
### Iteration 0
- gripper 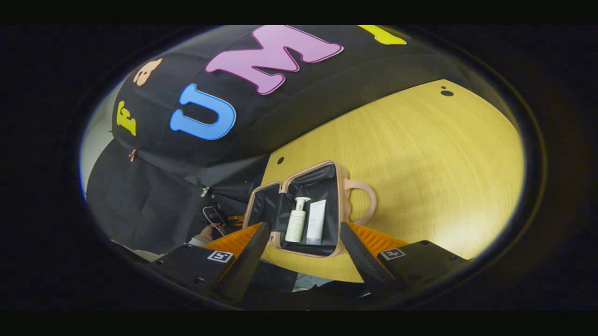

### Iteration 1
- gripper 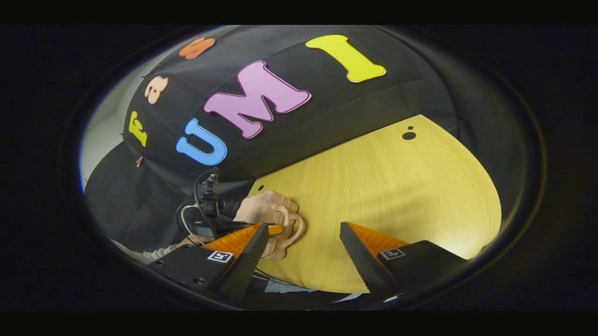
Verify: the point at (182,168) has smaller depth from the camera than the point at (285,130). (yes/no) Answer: No
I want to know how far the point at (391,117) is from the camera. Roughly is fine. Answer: Roughly 17 in from the viewpoint.
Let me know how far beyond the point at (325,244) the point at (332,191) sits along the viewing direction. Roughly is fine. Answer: 5 in more distance.
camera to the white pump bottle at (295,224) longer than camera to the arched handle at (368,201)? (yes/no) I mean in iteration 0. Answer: Yes
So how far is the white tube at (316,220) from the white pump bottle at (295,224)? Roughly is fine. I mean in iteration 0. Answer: It comes to 3 in.
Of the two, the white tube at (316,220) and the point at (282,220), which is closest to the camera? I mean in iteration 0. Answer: The closer one is the white tube at (316,220).
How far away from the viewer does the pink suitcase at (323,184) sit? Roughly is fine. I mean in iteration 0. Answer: Around 18 in.
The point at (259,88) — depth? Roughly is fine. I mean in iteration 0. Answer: The depth is 15 in.
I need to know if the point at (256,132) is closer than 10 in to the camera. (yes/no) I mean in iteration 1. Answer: No
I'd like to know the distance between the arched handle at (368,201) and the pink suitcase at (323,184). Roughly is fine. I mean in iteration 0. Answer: Roughly 6 in in a straight line.
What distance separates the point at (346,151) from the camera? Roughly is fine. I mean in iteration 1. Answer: Somewhere near 24 in.
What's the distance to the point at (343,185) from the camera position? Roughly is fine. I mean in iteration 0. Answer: Approximately 14 in.
